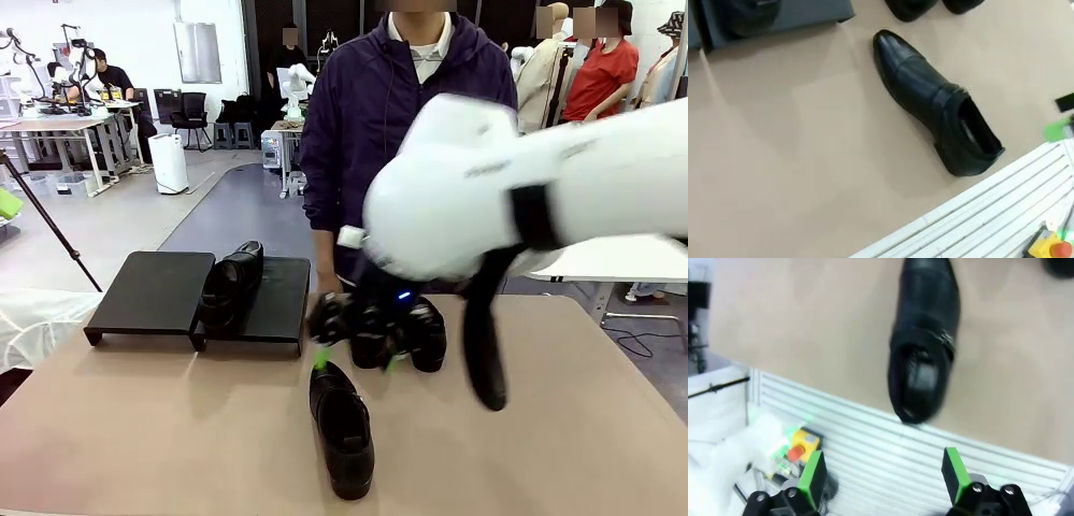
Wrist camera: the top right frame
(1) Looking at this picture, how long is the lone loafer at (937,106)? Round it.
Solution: It comes to about 27 centimetres.
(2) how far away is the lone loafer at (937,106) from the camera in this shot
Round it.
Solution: 58 centimetres, roughly.
